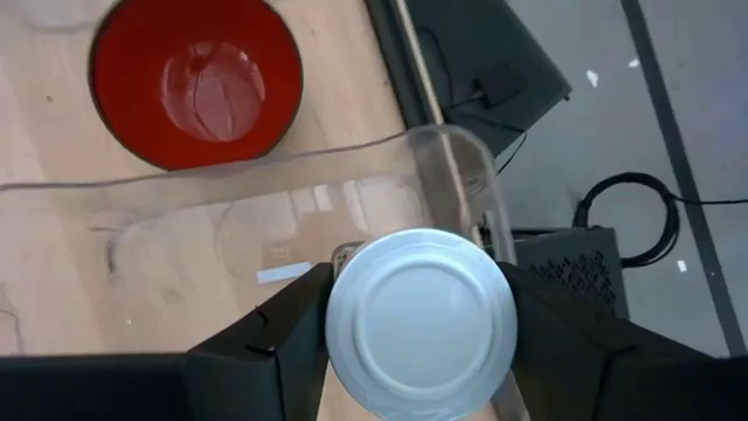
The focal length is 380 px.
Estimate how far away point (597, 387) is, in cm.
6.1
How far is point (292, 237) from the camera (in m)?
0.276
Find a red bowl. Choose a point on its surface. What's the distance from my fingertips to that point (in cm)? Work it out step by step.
Where the fingertips would meet: at (412, 275), depth ≈ 10.9 cm
Red bowl: at (195, 75), depth ≈ 23.9 cm
Ahead = object depth - fingertip depth = 23.9 - 10.9 = 13.0 cm
Right of the fingertips ≈ -12.6 cm
Down from the fingertips ≈ -10.5 cm
Total distance = √(ahead² + right² + down²) = √(13.0² + (-12.6)² + (-10.5)²) = 20.9 cm
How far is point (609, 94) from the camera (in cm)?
120.3
